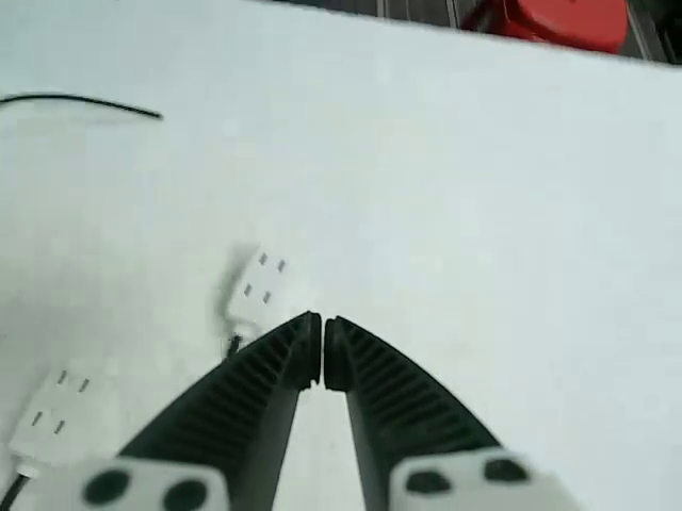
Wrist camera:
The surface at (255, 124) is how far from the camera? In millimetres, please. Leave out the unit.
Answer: 362
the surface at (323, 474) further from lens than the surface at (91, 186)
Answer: No
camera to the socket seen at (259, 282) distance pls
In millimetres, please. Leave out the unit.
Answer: 313
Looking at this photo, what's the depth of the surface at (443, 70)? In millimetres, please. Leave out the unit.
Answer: 412
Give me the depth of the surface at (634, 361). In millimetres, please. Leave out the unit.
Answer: 342
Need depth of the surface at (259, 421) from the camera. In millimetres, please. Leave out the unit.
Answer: 91
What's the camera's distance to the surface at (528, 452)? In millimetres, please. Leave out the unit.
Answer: 305
